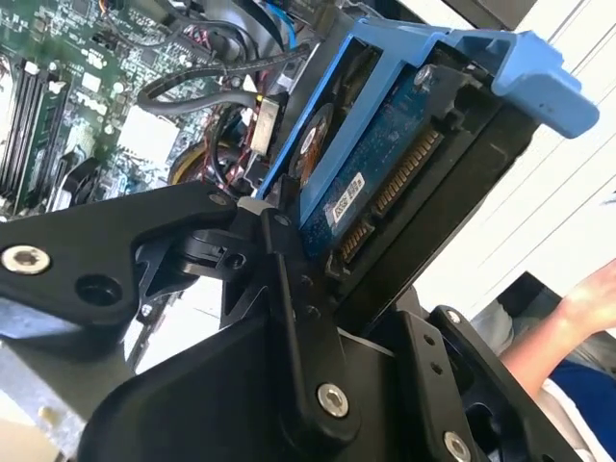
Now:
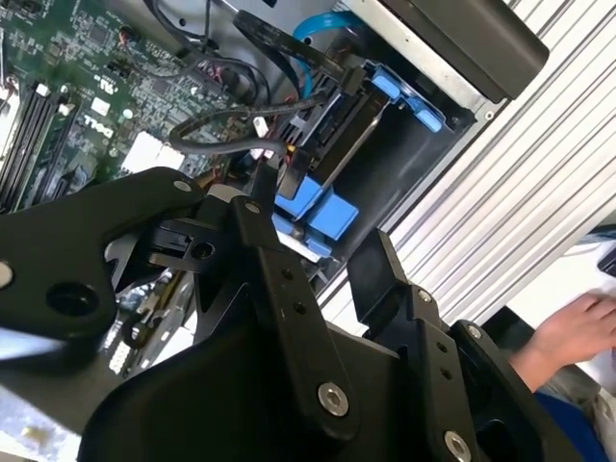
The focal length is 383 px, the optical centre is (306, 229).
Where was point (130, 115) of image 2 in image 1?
[121, 89]
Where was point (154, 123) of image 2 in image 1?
hidden
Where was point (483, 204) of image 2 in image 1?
hidden
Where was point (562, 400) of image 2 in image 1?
[593, 369]
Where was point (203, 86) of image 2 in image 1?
[191, 53]
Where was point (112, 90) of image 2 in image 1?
[100, 65]
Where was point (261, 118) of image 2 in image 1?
[249, 79]
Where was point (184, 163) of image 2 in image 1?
[179, 136]
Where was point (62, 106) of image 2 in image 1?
[51, 83]
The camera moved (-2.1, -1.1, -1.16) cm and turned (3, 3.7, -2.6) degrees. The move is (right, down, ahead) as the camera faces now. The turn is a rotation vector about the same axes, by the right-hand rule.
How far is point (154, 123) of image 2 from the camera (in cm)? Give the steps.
In image 1: hidden, so can't triangulate
Estimated depth ≈ 34.5 cm
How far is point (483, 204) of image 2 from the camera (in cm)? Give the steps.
In image 1: hidden, so can't triangulate
Estimated depth ≈ 41.6 cm
